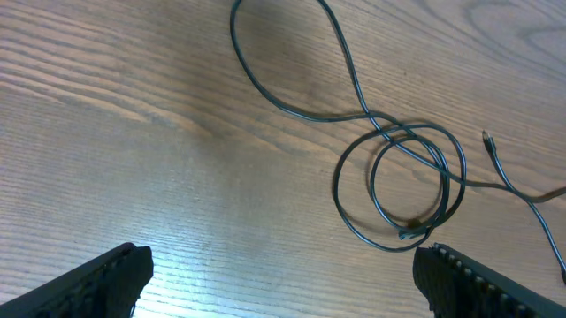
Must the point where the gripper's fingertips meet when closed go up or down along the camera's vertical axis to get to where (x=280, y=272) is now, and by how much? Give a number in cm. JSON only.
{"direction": "down", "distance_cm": 8.5}

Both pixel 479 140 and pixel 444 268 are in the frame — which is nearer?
pixel 444 268

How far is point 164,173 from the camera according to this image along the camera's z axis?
0.277 meters

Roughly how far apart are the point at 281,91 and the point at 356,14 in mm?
139

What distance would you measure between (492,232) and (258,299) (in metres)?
0.315

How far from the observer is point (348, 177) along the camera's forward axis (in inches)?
12.89

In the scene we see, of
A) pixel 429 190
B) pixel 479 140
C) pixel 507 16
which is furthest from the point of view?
pixel 507 16

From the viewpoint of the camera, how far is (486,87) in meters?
0.391

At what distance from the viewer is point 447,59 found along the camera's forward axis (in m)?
0.376

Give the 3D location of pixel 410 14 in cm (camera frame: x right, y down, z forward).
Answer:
(16.1, -18.6, 36.6)

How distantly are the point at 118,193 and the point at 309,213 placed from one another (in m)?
0.189

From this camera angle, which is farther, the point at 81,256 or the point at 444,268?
the point at 81,256

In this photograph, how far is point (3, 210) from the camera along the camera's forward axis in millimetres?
242

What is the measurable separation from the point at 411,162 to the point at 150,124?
296 millimetres

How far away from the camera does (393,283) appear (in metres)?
0.333

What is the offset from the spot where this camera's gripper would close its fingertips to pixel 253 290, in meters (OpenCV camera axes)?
(-0.031, 0.099, 0.196)

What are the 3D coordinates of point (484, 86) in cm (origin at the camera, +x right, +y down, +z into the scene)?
(27.3, -10.1, 39.0)

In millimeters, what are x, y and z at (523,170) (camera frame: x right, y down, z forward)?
(333, 16, 397)

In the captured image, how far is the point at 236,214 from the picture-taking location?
0.959ft

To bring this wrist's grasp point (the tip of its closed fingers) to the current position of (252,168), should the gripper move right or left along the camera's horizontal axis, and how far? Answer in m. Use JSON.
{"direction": "left", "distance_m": 0.033}

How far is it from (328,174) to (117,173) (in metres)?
0.212

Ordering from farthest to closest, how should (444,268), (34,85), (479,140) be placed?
1. (479,140)
2. (34,85)
3. (444,268)

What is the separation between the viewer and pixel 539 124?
41.2 cm

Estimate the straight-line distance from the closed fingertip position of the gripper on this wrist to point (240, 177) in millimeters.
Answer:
206

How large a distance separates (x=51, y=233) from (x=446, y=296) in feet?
0.994

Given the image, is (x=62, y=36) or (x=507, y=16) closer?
(x=62, y=36)

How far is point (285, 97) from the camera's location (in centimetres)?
31.4
